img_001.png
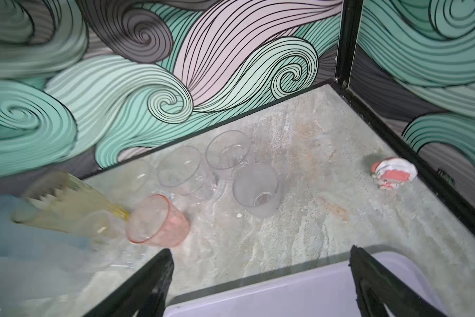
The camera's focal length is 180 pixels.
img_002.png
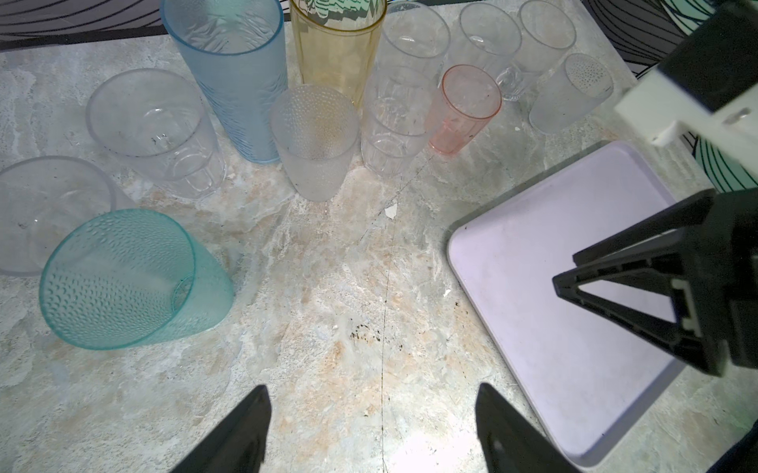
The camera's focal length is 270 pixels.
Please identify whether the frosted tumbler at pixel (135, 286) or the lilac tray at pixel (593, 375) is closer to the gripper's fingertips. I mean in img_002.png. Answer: the frosted tumbler
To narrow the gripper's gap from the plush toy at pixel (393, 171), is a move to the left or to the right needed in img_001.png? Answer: right
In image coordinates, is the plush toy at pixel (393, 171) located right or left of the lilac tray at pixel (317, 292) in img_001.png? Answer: right
